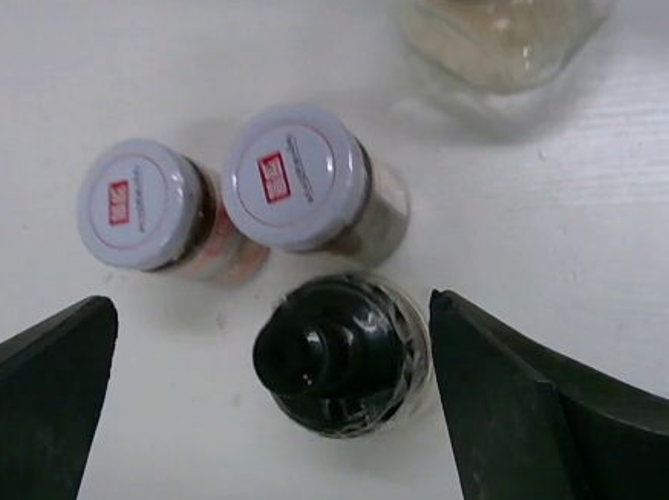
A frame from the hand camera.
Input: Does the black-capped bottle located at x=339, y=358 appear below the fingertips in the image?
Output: yes
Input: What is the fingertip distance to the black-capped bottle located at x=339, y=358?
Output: 5.3 cm
